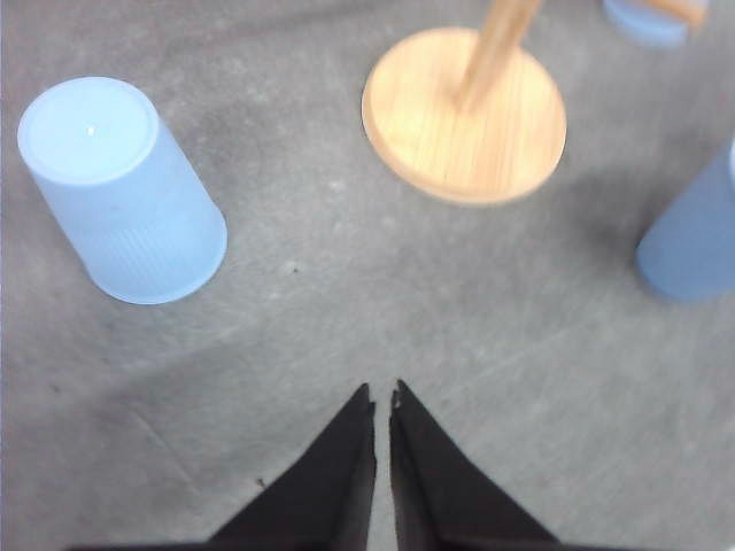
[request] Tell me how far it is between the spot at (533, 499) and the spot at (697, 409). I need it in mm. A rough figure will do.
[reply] about 123 mm
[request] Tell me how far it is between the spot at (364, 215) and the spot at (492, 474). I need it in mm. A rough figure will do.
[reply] about 180 mm
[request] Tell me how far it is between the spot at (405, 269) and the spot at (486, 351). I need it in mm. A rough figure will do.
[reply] about 73 mm
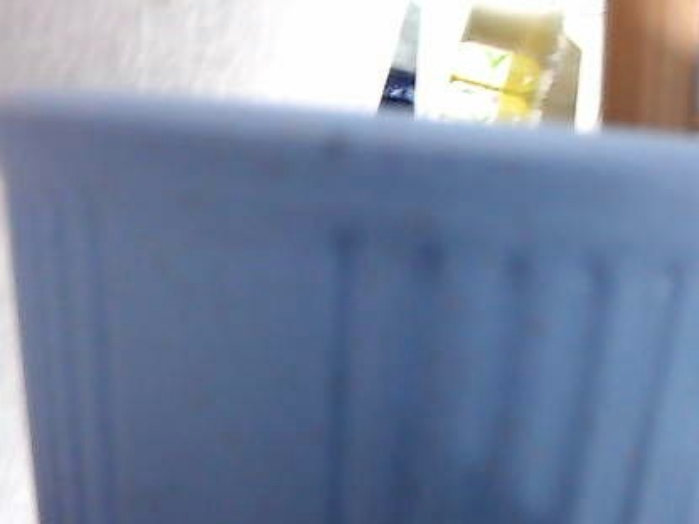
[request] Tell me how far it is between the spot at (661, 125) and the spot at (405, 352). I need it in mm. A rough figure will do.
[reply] about 46 mm
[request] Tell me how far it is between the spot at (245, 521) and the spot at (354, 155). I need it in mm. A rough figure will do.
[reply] about 29 mm
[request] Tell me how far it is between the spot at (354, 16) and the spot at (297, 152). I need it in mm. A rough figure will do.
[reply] about 554 mm
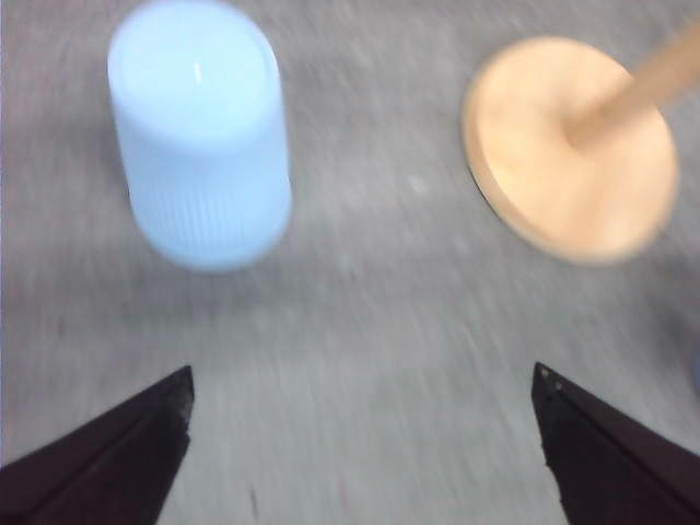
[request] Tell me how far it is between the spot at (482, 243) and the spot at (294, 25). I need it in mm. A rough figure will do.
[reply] about 182 mm
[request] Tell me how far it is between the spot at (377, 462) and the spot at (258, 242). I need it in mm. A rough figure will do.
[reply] about 132 mm
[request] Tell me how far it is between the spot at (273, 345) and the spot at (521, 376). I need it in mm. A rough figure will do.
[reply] about 145 mm
